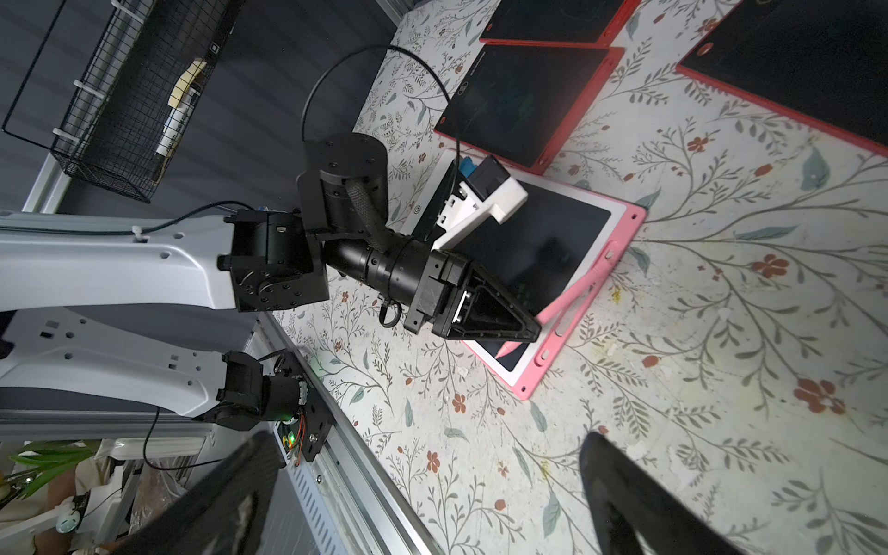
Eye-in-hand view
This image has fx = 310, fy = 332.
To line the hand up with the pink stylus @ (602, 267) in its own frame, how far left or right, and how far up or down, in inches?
right by 5.9 and down by 1.2
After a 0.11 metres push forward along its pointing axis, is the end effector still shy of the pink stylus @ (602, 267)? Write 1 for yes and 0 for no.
1
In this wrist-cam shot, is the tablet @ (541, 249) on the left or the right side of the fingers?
right
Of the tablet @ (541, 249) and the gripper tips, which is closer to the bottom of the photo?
the gripper tips
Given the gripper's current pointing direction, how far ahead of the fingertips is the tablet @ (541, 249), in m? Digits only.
0.229
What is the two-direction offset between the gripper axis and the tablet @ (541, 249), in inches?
right by 4.3 and down by 1.3
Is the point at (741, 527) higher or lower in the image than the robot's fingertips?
lower
